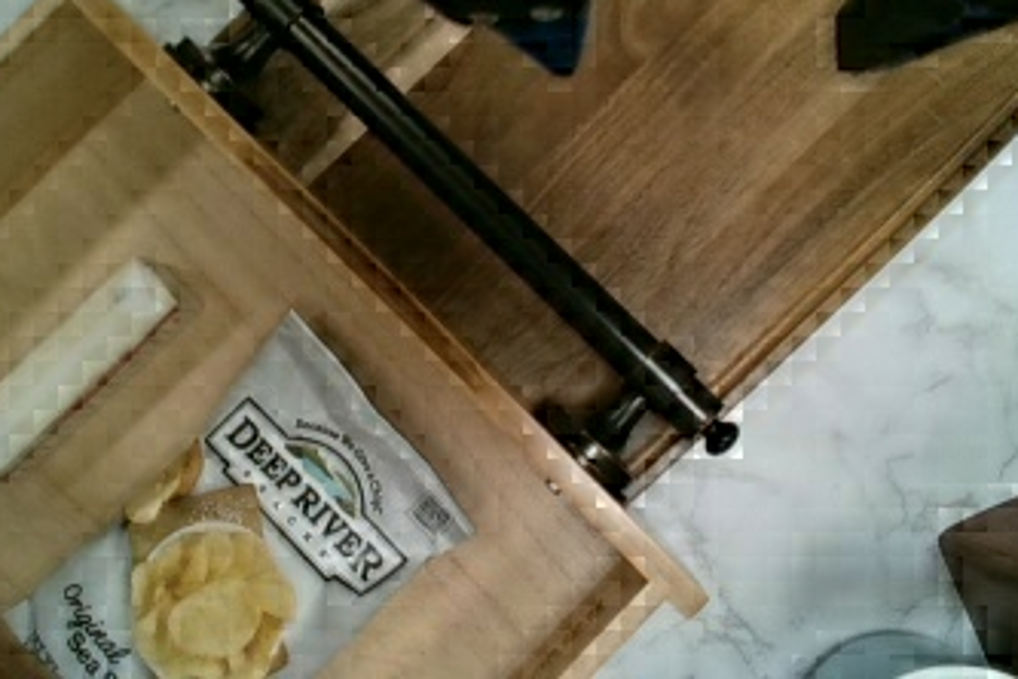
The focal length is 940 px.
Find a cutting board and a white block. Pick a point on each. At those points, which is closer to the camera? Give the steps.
Cutting board: pixel (719, 206), depth ≈ 45.8 cm
White block: pixel (62, 368), depth ≈ 41.5 cm
Compare the depths: 41.5 < 45.8
Closer: white block
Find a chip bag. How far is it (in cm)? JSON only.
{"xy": [276, 542], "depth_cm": 39.8}
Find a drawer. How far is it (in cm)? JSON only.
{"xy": [166, 344], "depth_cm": 44.8}
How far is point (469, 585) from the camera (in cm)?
43.1
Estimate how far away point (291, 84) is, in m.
0.47
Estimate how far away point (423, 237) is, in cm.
46.4
